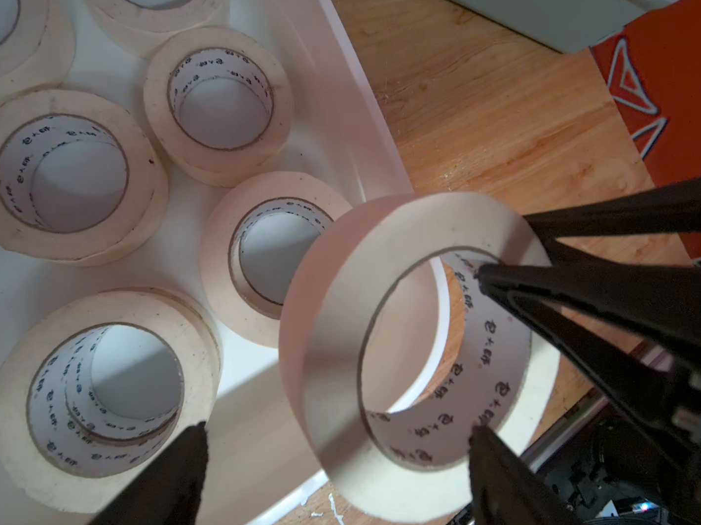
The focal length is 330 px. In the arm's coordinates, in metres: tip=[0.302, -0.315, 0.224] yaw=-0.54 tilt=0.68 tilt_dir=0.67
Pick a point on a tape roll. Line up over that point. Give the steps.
Tape roll: at (211, 60)
Where the gripper would land: (320, 424)
Gap right in the picture ≈ -0.055 m
Gap up in the picture ≈ 0.225 m
Picture right, in the arm's axes = (cos(yaw), sin(yaw)) = (cos(-0.54), sin(-0.54)) = (0.858, -0.514)
Picture up, in the arm's axes = (-sin(yaw), cos(yaw)) = (0.514, 0.858)
Move = gap right · picture right + gap up · picture up = -0.055 · (0.858, -0.514) + 0.225 · (0.514, 0.858) = (0.068, 0.221) m
Target = tip + move = (0.302, -0.315) + (0.068, 0.221) = (0.370, -0.094) m
Distance to move = √(0.068² + 0.221²) = 0.231 m
Lined up before the move (within 0.02 m)? 0.231 ≥ 0.02, so no
